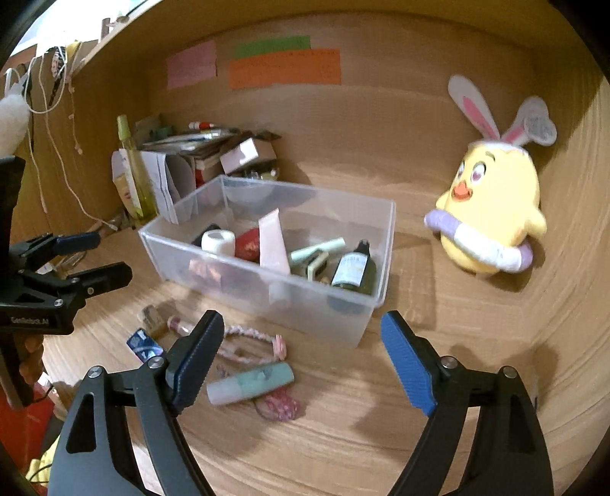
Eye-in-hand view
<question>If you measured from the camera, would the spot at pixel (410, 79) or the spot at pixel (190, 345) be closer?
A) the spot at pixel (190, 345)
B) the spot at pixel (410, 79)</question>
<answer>A</answer>
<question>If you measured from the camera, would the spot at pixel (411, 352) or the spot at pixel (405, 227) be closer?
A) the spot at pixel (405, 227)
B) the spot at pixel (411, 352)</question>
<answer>B</answer>
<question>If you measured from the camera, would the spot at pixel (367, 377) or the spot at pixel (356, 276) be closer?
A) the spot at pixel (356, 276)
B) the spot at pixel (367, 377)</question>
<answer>B</answer>
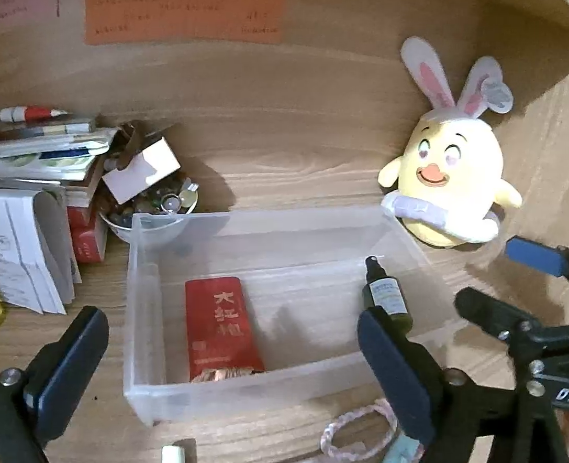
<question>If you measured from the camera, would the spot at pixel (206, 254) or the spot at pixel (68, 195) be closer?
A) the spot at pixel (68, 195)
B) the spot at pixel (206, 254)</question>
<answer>A</answer>
